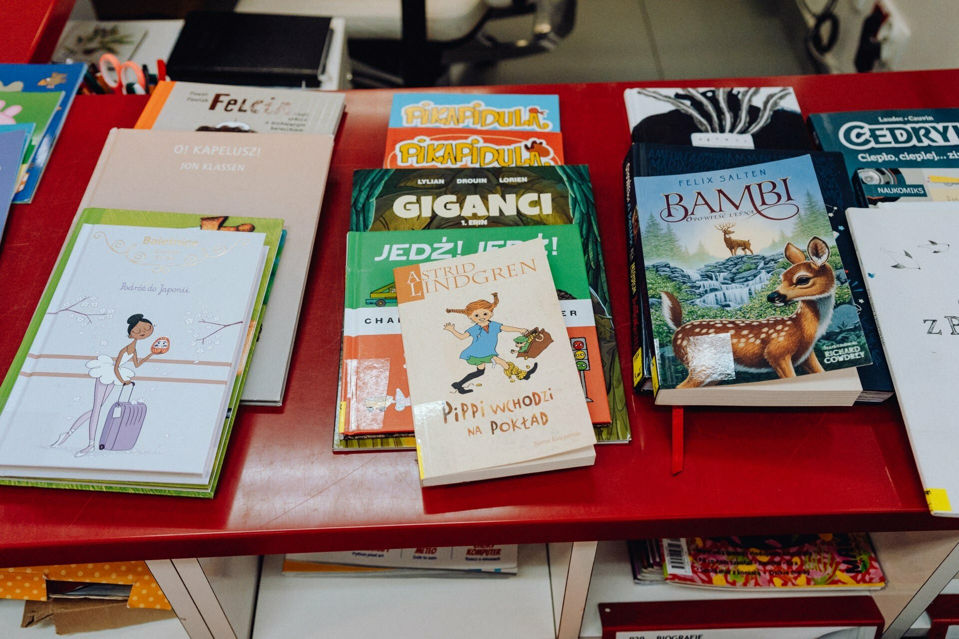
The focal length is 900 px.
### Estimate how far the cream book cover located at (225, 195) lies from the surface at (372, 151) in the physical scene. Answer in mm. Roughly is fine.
Approximately 150 mm.

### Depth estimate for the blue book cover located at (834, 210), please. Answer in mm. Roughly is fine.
Around 766 mm.

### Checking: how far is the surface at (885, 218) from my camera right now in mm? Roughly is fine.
Somewhere near 758 mm.

